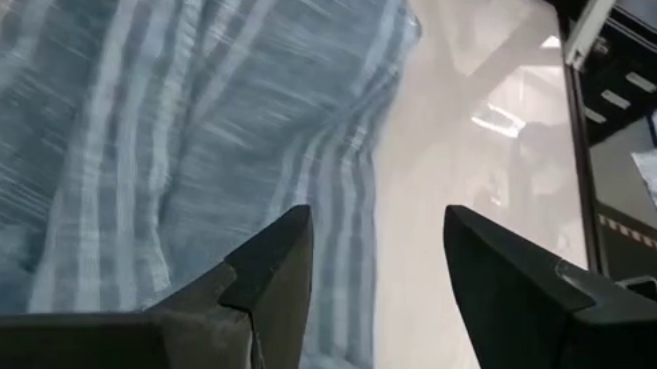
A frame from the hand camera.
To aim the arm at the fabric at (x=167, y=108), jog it nine centimetres to the left and one centimetre up.
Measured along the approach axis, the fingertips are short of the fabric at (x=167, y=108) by ten centimetres.
